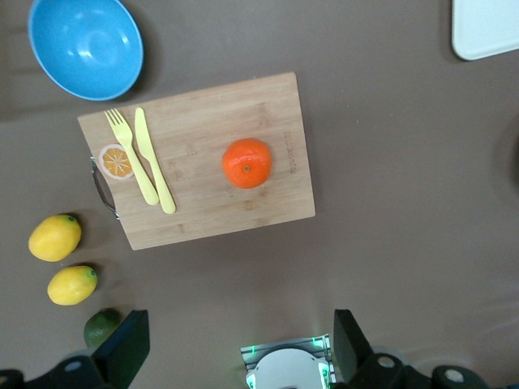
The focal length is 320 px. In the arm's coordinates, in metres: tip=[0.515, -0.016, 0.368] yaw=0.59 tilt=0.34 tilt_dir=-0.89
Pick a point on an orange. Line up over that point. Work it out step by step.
Orange: pixel (247, 158)
Where the gripper would land: (247, 154)
Offset right in the image ≈ 0.001 m
Offset up in the image ≈ -0.006 m
Image right, in the arm's axes = (cos(yaw), sin(yaw)) = (cos(0.59), sin(0.59)) = (0.831, 0.556)
Image up, in the arm's axes = (-sin(yaw), cos(yaw)) = (-0.556, 0.831)
Move = offset right × image right + offset up × image up = 0.001 × (0.831, 0.556) + (-0.006) × (-0.556, 0.831) = (0.004, -0.004) m
New position = tip + move = (0.515, -0.016) + (0.004, -0.004) = (0.519, -0.020) m
Length of the move = √(0.004² + (-0.004)²) = 0.006 m
Already lined up (within 0.02 m)? 0.006 < 0.02, so yes
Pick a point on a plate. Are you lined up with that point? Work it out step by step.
Plate: pixel (85, 42)
Where the gripper would land: (247, 154)
Offset right in the image ≈ -0.214 m
Offset up in the image ≈ 0.148 m
Image right, in the arm's axes = (cos(yaw), sin(yaw)) = (cos(0.59), sin(0.59)) = (0.831, 0.556)
Image up, in the arm's axes = (-sin(yaw), cos(yaw)) = (-0.556, 0.831)
Move = offset right × image right + offset up × image up = -0.214 × (0.831, 0.556) + 0.148 × (-0.556, 0.831) = (-0.260, 0.004) m
New position = tip + move = (0.515, -0.016) + (-0.260, 0.004) = (0.255, -0.012) m
Length of the move = √((-0.260)² + 0.004²) = 0.260 m
Lined up (within 0.02 m)? 0.260 ≥ 0.02, so no
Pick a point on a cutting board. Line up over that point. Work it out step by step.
Cutting board: pixel (193, 126)
Where the gripper would land: (247, 154)
Offset right in the image ≈ -0.080 m
Offset up in the image ≈ 0.031 m
Image right, in the arm's axes = (cos(yaw), sin(yaw)) = (cos(0.59), sin(0.59)) = (0.831, 0.556)
Image up, in the arm's axes = (-sin(yaw), cos(yaw)) = (-0.556, 0.831)
Move = offset right × image right + offset up × image up = -0.080 × (0.831, 0.556) + 0.031 × (-0.556, 0.831) = (-0.084, -0.019) m
New position = tip + move = (0.515, -0.016) + (-0.084, -0.019) = (0.431, -0.035) m
Length of the move = √((-0.084)² + (-0.019)²) = 0.086 m
Already lined up (within 0.02 m)? 0.086 ≥ 0.02, so no
